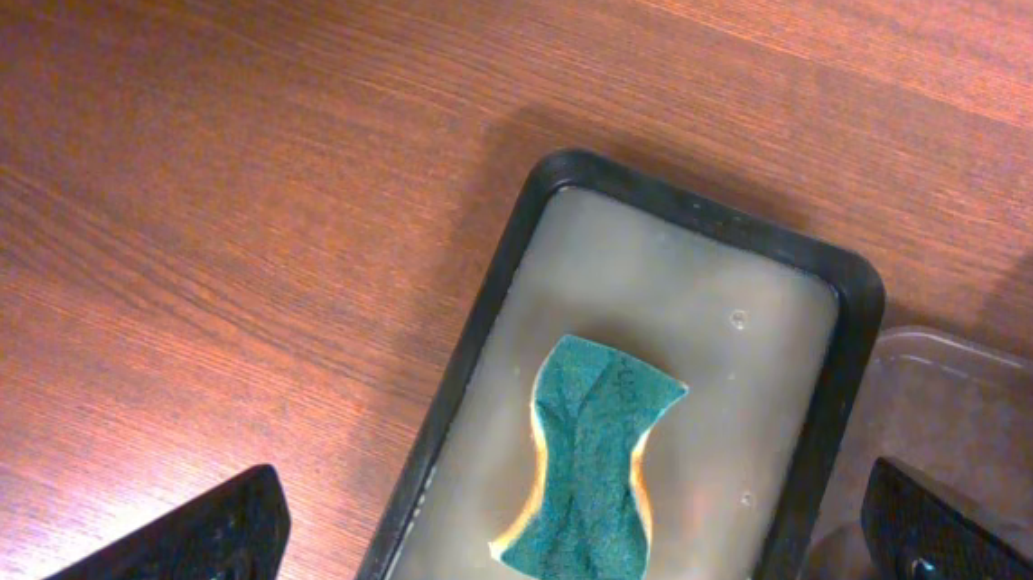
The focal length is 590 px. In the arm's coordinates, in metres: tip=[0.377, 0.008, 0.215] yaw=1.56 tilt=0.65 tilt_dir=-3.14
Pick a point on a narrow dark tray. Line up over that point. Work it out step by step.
Narrow dark tray: at (567, 168)
Going straight down, the gripper lands at: (579, 433)
Gap right in the picture ≈ -0.008 m
Gap up in the picture ≈ 0.138 m
Picture right, in the arm's axes = (cos(yaw), sin(yaw)) = (cos(1.56), sin(1.56)) = (0.011, 1.000)
Picture up, in the arm's axes = (-sin(yaw), cos(yaw)) = (-1.000, 0.011)
Move = gap right × picture right + gap up × picture up = -0.008 × (0.011, 1.000) + 0.138 × (-1.000, 0.011) = (-0.138, -0.006) m
Target = tip + move = (0.377, 0.008) + (-0.138, -0.006) = (0.239, 0.002) m
Length of the move = √((-0.138)² + (-0.006)²) = 0.138 m
Lined up to begin with (within 0.02 m)? 0.138 ≥ 0.02, so no
